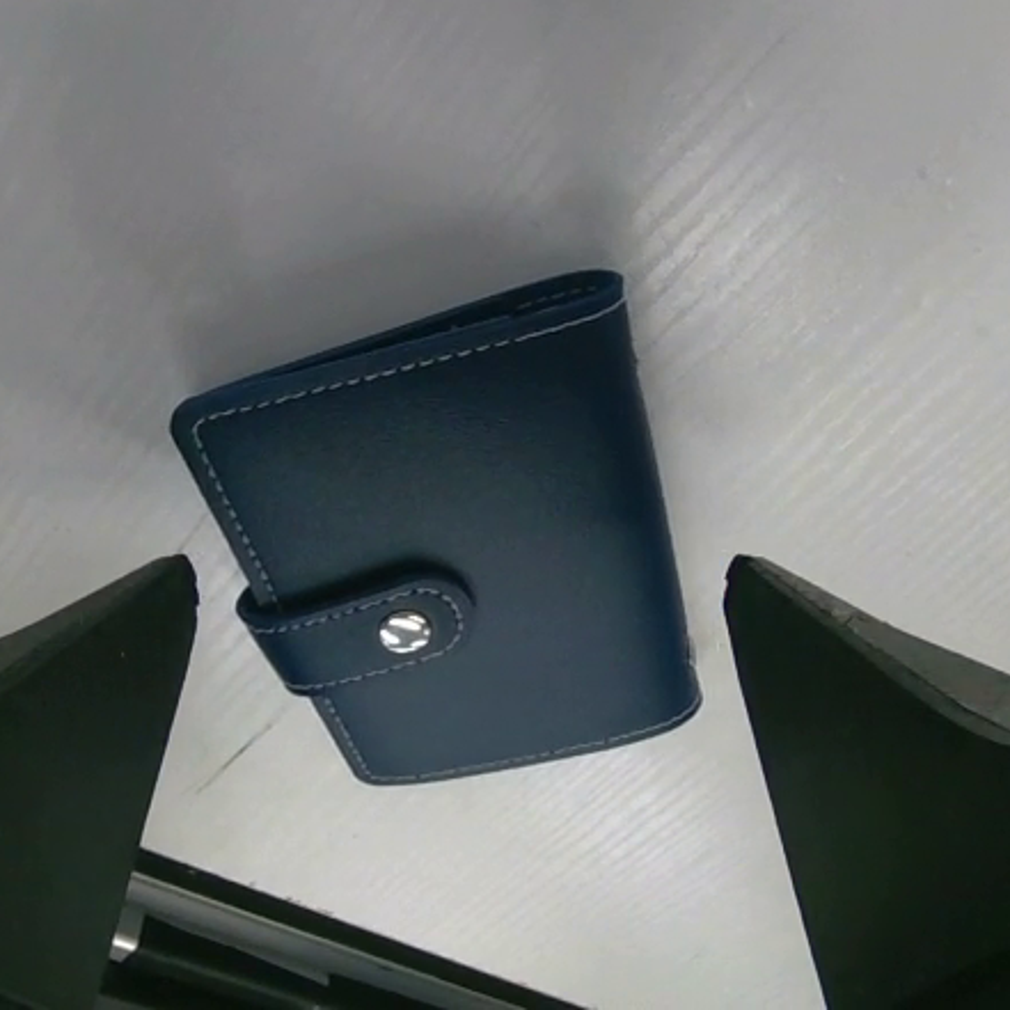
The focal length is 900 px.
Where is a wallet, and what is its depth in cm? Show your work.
Location: (434, 488)
Endpoints: (243, 619), (660, 488)
Size in the image = sqrt((660 - 243)**2 + (619 - 488)**2) = 437 px
Physical size ~ 8.2 cm
Depth = focal length * physical size / size in the image = 900 * 8.2 / 437 = 16.9 cm
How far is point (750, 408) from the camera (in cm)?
16.9
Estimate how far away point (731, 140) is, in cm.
14.2
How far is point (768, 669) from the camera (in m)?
0.130
